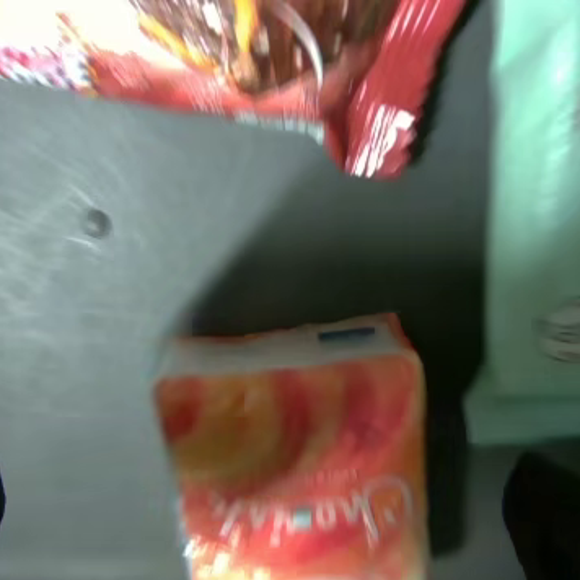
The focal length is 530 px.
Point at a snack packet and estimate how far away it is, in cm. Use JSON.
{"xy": [294, 406], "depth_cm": 10.3}
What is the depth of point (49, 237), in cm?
12.6
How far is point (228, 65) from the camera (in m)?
0.093
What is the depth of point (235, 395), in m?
0.103
